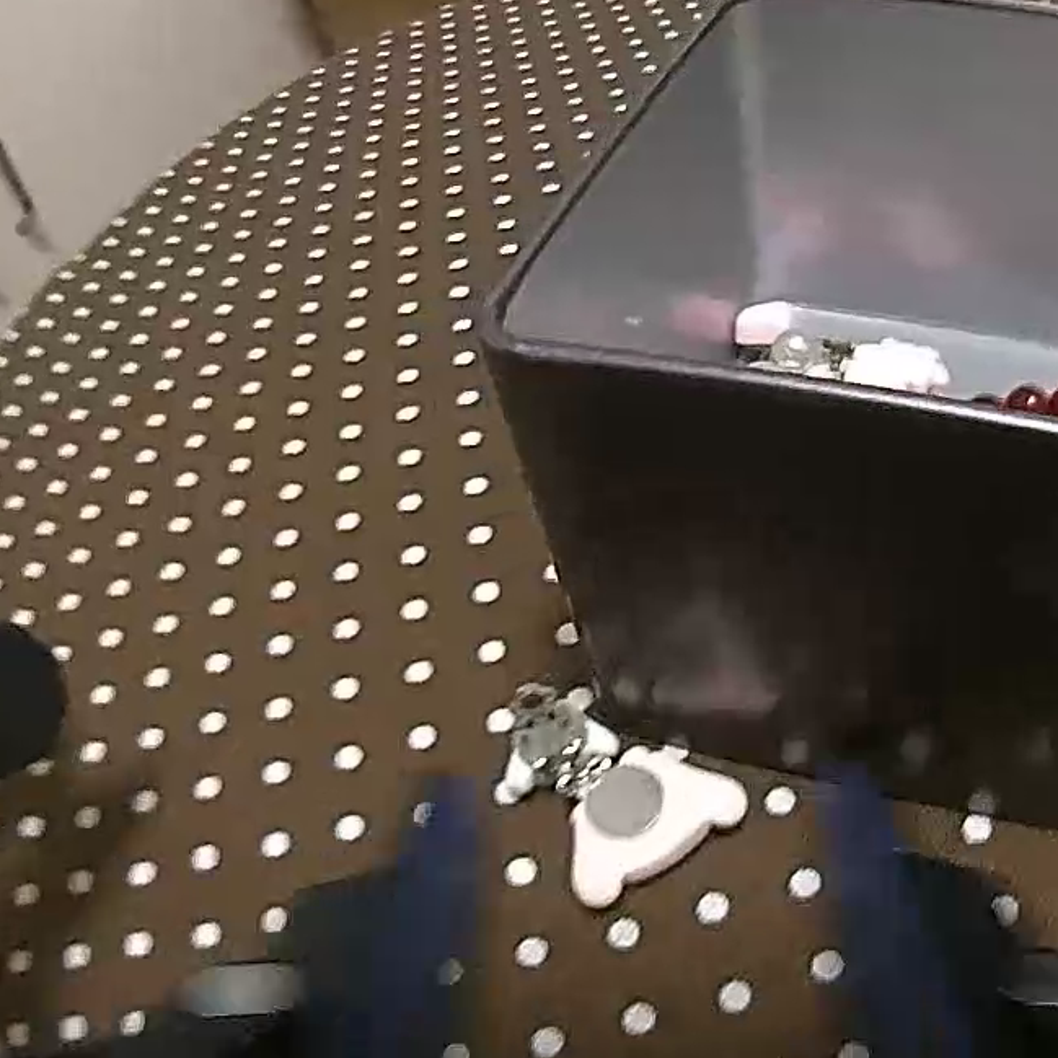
**Question:** When the box at x=1052, y=623 is moved to the white charm at x=644, y=814, does it go right or left in the photo?
A. left
B. right
**Answer:** A.

**Question:** Is the white charm at x=644, y=814 slimmer than 50 mm?
A. No
B. Yes
**Answer:** B.

